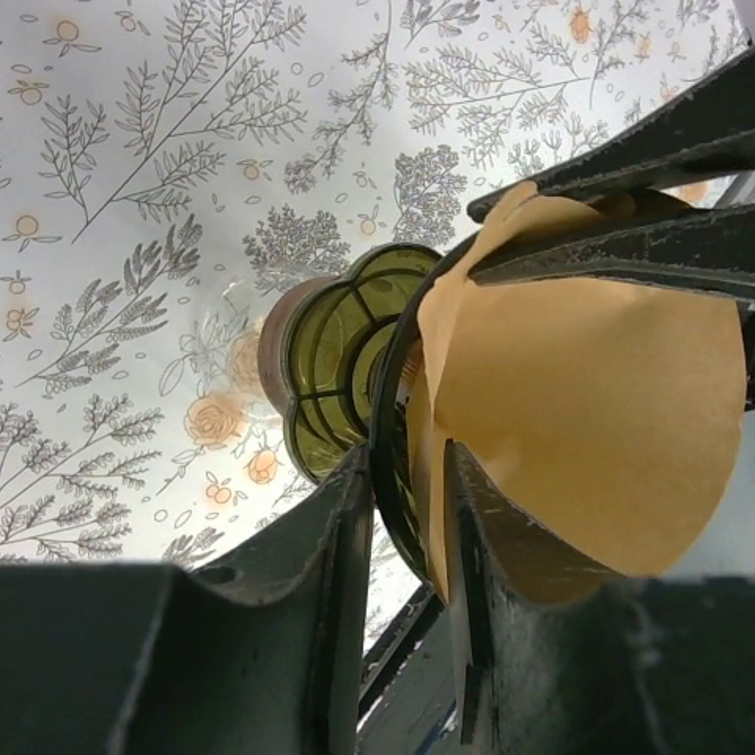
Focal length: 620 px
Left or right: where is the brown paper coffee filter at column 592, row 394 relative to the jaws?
right

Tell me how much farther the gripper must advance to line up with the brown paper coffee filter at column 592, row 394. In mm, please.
approx. 35 mm

